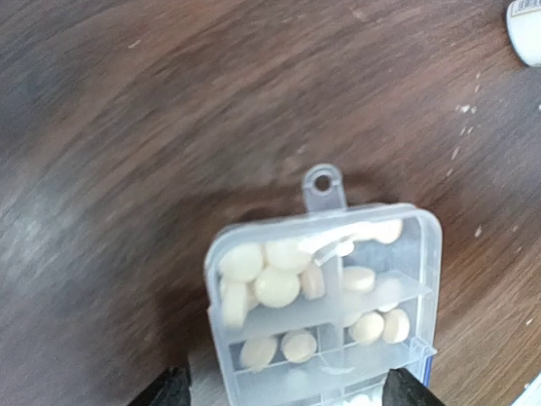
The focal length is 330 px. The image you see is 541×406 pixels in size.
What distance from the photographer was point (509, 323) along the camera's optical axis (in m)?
0.13

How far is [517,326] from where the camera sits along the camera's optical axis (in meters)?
0.14

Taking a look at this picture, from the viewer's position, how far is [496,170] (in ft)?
0.37

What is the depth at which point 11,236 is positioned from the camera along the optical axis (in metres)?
0.08

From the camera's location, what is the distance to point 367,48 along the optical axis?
0.305ft

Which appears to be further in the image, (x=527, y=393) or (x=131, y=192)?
(x=527, y=393)

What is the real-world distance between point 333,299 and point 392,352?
0.03 m

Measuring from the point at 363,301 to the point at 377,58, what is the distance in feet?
0.25

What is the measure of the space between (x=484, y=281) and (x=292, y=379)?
0.309ft

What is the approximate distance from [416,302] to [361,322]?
0.02 metres

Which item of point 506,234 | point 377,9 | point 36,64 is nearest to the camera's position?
point 36,64

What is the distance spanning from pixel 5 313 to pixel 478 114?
183mm

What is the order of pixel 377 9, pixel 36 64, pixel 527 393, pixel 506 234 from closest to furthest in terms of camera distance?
1. pixel 36 64
2. pixel 377 9
3. pixel 506 234
4. pixel 527 393

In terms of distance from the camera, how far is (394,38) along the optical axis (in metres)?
0.10

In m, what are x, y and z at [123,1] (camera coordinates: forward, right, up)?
(0.075, -0.042, 0.057)

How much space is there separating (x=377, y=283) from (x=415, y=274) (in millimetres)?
16

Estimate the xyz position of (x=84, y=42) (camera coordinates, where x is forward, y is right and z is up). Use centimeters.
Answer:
(7.4, -5.2, 4.5)

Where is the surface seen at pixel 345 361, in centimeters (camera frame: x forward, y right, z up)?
(9.5, 2.4, -5.1)

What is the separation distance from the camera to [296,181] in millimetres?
94

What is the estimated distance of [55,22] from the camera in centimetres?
7.1

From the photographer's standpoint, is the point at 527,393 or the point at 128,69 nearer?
the point at 128,69

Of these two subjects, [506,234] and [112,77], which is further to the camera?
[506,234]

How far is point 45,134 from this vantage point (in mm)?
76
